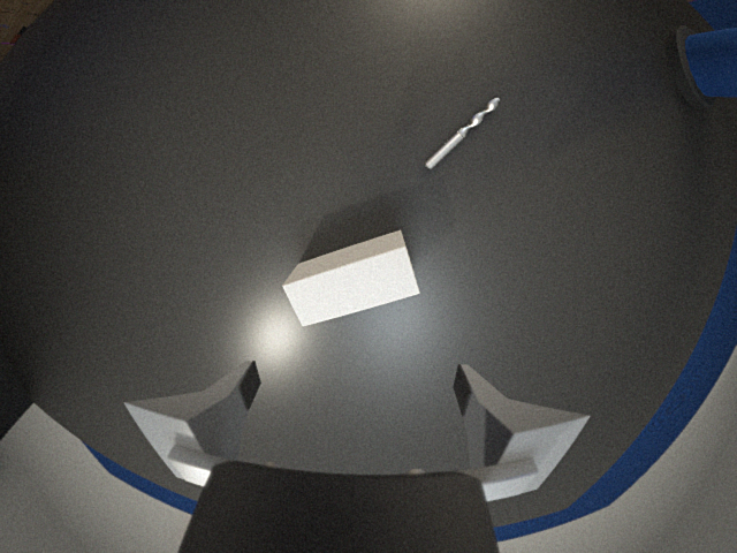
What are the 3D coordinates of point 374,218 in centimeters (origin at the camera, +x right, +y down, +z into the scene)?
(0.4, -3.8, 18.7)

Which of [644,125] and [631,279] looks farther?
[631,279]

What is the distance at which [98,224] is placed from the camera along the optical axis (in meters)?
0.193

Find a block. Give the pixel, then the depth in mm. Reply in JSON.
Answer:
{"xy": [351, 279], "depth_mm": 162}

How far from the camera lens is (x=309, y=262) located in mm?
194

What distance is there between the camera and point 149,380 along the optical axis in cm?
26.8

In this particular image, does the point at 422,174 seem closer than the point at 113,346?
Yes

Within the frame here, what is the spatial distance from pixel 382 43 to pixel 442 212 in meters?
0.121

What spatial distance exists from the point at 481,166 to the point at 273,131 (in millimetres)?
139

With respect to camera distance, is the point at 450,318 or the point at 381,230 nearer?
the point at 381,230

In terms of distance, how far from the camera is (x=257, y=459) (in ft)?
1.020

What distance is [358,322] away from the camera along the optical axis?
218 millimetres

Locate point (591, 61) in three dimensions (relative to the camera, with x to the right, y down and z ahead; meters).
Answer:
(0.170, -0.164, 0.128)

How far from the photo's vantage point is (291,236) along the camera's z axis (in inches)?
7.63

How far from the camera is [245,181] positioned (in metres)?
0.179

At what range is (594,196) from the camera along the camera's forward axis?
17.0 centimetres

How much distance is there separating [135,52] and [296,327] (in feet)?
0.939

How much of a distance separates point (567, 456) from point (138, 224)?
0.611 metres
